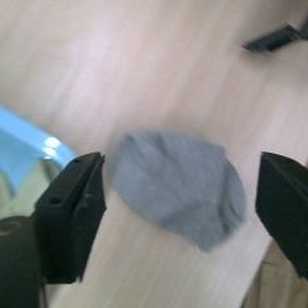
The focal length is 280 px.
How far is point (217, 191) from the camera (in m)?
0.242
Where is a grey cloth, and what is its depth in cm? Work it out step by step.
Position in the image: (173, 186)
Opposite edges: (116, 146), (244, 215)
Size in pixels = sqrt((244 - 116)^2 + (215 - 146)^2) = 145 px
Actual size ≈ 13.1 cm
Depth = focal length * actual size / size in pixels = 280 * 13.1 / 145 = 25.3 cm
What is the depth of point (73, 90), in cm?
23.3
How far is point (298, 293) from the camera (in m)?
0.324
